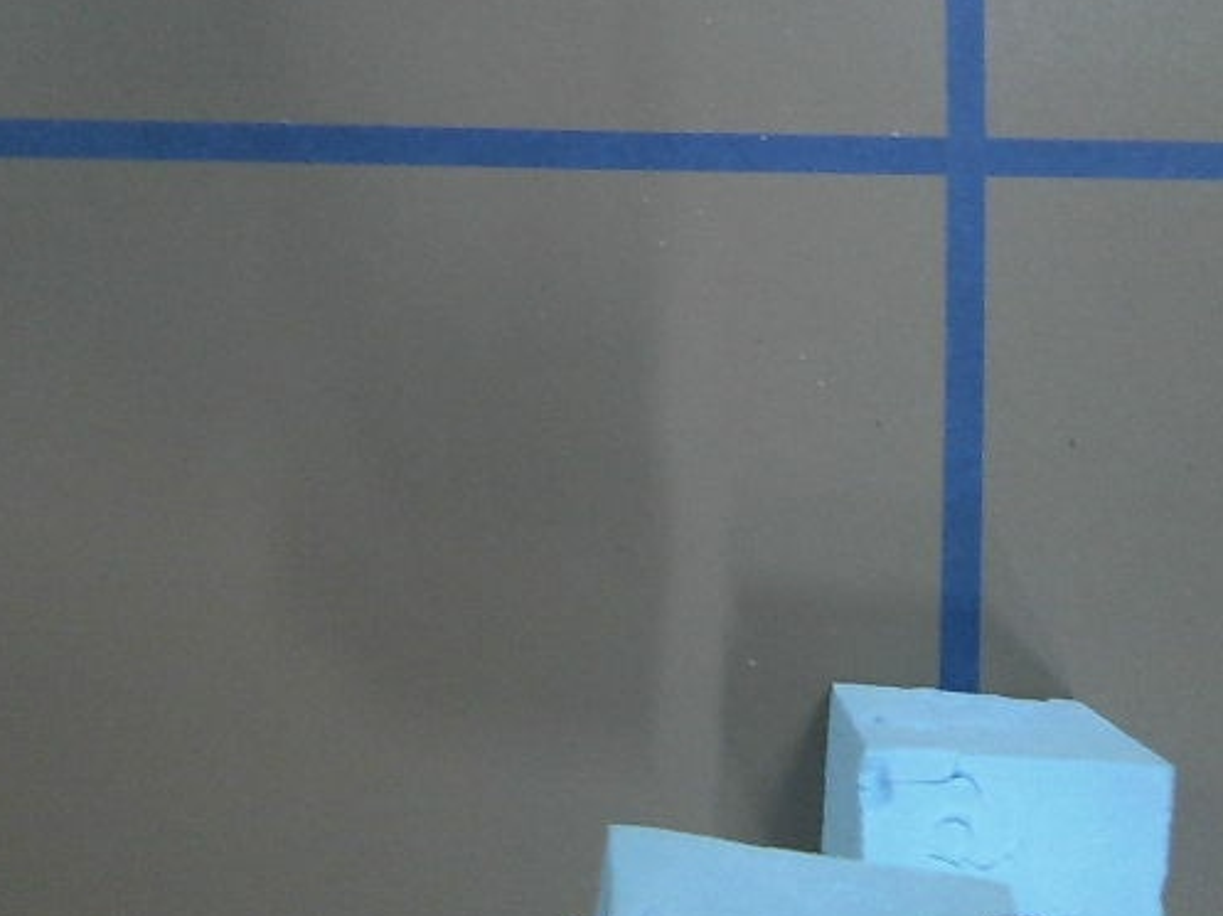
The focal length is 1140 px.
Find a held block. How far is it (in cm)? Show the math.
Location: (798, 892)
Opposite edges: (601, 887), (1005, 887)
Size in the image = 1005 - 601 = 404 px
Physical size ≈ 5.9 cm
Distance = focal length * physical size / size in the image = 1140 * 5.9 / 404 = 16.6 cm
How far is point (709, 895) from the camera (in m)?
0.159
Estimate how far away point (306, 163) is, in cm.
28.7
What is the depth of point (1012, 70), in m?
0.290
